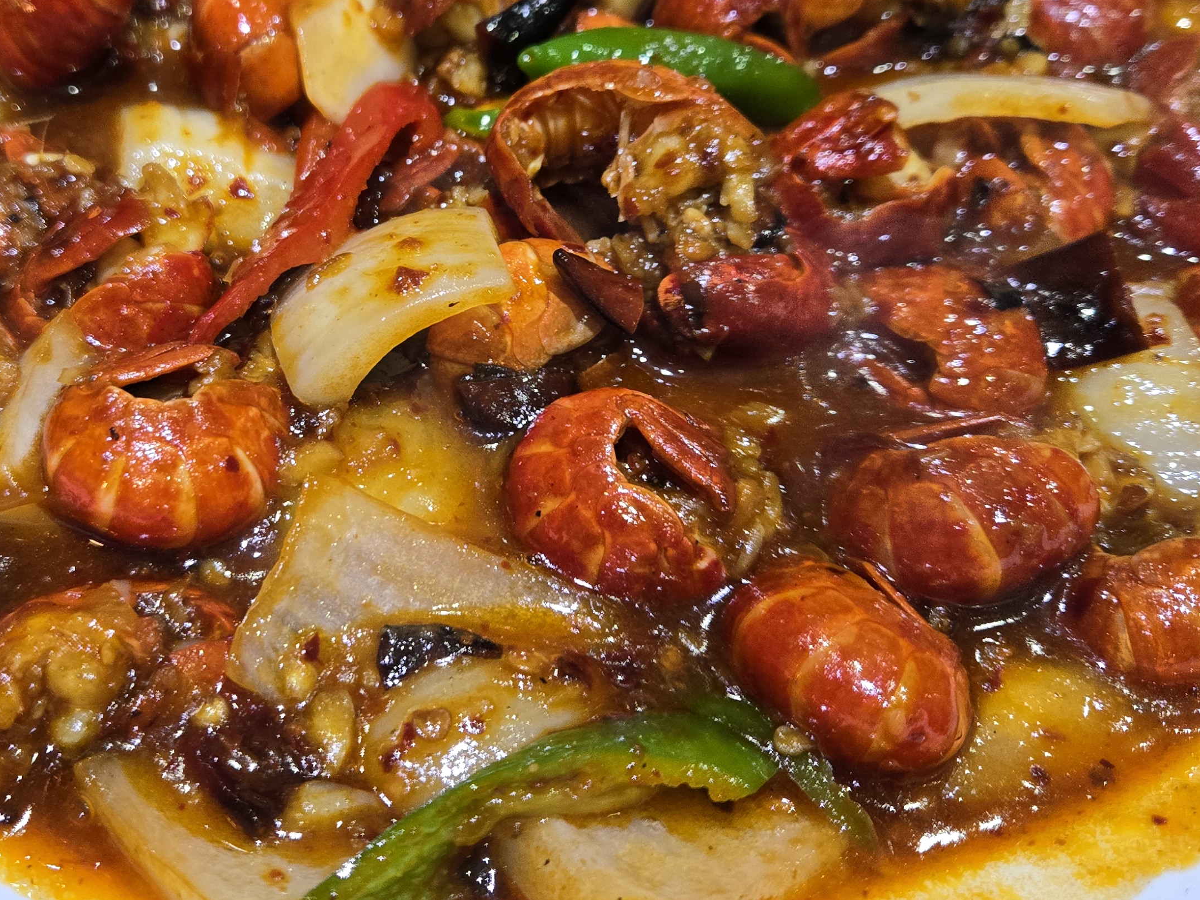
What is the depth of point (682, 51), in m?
0.278
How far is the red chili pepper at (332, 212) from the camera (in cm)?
26.6
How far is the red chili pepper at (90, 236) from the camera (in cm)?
26.2
